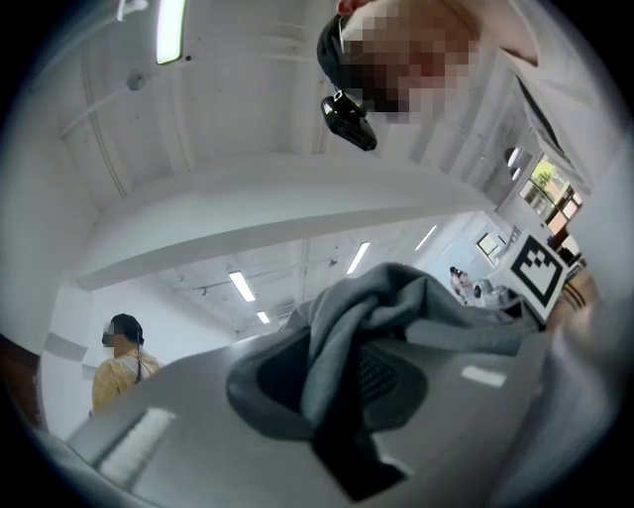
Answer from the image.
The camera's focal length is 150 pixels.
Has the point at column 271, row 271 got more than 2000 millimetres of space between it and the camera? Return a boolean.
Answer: true
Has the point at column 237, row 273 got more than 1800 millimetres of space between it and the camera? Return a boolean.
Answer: true
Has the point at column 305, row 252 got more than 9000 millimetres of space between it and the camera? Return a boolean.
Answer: false
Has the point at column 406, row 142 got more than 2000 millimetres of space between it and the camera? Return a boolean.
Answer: true
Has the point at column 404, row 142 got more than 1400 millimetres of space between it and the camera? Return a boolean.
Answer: true
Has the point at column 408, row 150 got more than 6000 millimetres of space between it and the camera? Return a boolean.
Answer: false
